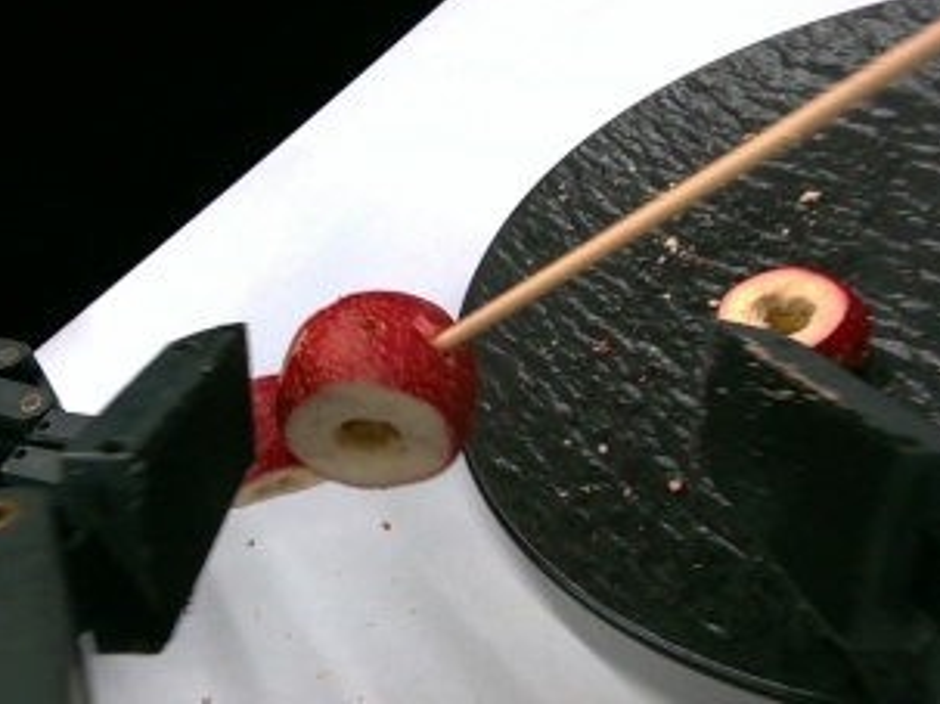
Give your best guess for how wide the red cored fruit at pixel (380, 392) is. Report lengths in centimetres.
3.2 cm

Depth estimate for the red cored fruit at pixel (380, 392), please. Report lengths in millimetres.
104 mm

